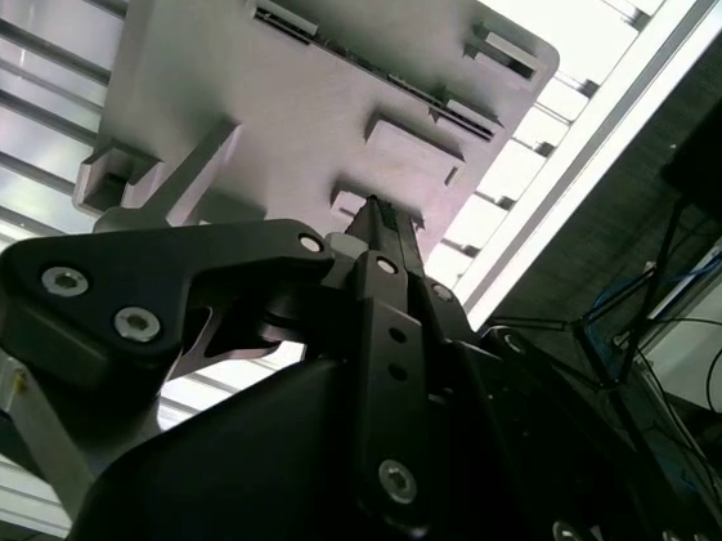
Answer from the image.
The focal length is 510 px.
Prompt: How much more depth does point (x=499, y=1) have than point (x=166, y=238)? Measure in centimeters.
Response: approx. 16.7 centimeters

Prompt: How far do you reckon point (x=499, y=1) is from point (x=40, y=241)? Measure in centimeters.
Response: approx. 25.6 centimeters

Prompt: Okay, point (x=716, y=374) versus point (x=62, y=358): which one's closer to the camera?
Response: point (x=62, y=358)

